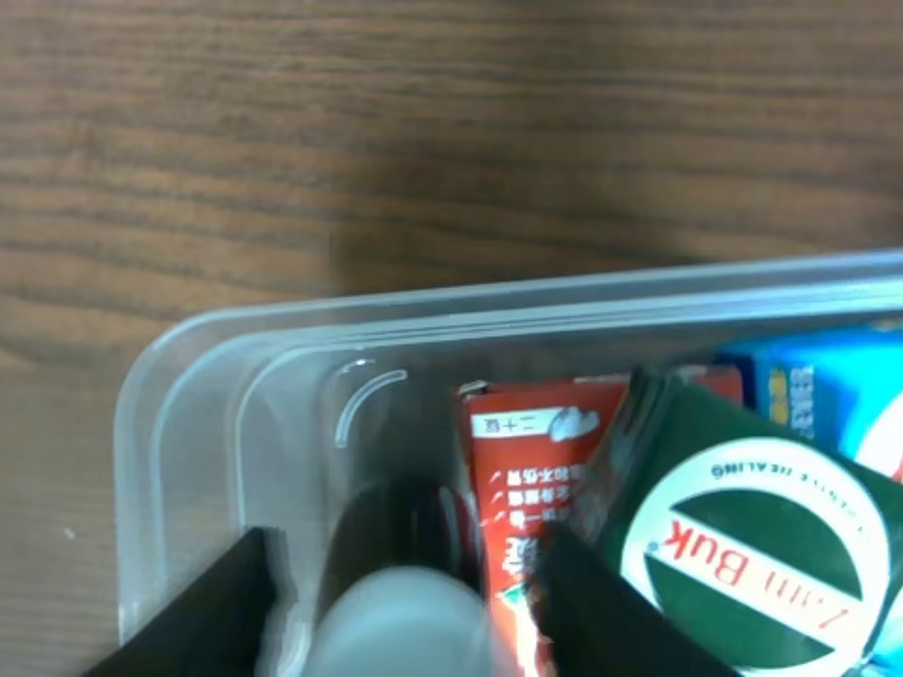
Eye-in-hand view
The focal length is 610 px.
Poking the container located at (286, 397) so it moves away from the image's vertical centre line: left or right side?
right

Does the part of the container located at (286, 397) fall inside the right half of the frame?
no

